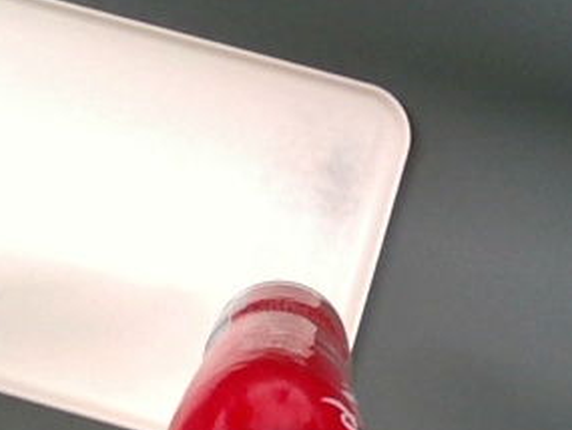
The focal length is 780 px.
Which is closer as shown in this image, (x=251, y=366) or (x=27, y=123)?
(x=251, y=366)

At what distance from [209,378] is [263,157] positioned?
34.9cm

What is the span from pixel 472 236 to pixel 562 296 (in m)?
0.074

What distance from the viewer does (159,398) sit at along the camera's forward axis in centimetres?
53.5

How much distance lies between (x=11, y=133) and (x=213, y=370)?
395mm

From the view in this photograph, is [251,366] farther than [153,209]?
No

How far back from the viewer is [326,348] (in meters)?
0.212

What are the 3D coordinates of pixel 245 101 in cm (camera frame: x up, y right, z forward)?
(7.6, -2.7, 52.3)

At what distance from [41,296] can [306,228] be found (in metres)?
0.190

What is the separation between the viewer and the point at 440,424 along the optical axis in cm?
53.0

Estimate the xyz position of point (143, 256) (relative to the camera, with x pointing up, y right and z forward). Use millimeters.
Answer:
(-29, -98, 531)

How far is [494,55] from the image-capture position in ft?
1.691

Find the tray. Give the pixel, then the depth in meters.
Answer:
(41, 216), 0.532 meters

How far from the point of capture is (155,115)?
0.526 m

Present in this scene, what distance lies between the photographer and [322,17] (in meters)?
0.518

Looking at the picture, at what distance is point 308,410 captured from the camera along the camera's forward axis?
16.9cm

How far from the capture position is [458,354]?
1.728ft
